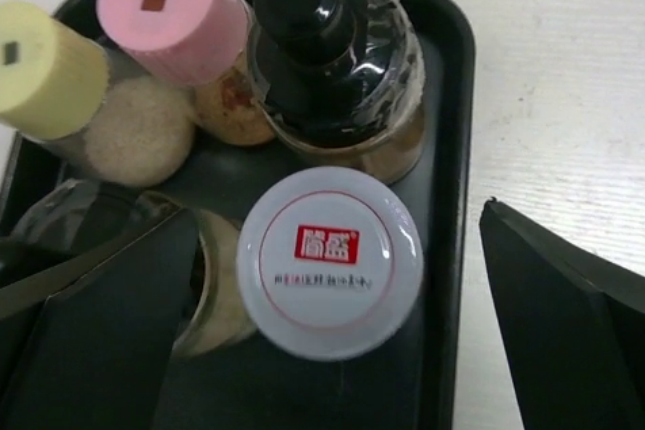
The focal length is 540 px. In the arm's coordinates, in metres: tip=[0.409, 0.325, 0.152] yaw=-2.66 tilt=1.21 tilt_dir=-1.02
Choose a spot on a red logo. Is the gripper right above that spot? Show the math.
Red logo: pixel (327, 246)
Spot straight below the gripper: (352, 232)
Error right in the picture: about -0.009 m
Error up in the picture: about -0.003 m
Picture right, in the arm's axes = (cos(yaw), sin(yaw)) = (cos(-2.66), sin(-2.66)) = (-0.886, -0.463)
Picture up, in the arm's axes = (-sin(yaw), cos(yaw)) = (0.463, -0.886)
Move = error right * picture right + error up * picture up = -0.009 * (-0.886, -0.463) + (-0.003) * (0.463, -0.886) = (0.007, 0.007) m
Goal = tip + move = (0.409, 0.325) + (0.007, 0.007) = (0.416, 0.332) m
Length of the move = sqrt(0.007^2 + 0.007^2) = 0.010 m
Lined up (within 0.02 m)? 0.010 < 0.02, so yes
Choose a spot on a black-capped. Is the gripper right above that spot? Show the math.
Black-capped: pixel (325, 35)
Spot straight below the gripper: (352, 232)
Error right in the picture: about 0.000 m
Error up in the picture: about 0.049 m
Picture right, in the arm's axes = (cos(yaw), sin(yaw)) = (cos(-2.66), sin(-2.66)) = (-0.886, -0.463)
Picture up, in the arm's axes = (-sin(yaw), cos(yaw)) = (0.463, -0.886)
Move = error right * picture right + error up * picture up = 0.000 * (-0.886, -0.463) + 0.049 * (0.463, -0.886) = (0.023, -0.043) m
Goal = tip + move = (0.409, 0.325) + (0.023, -0.043) = (0.432, 0.282) m
Length of the move = sqrt(0.023^2 + (-0.043)^2) = 0.049 m
Lined up (within 0.02 m)? 0.049 >= 0.02, so no
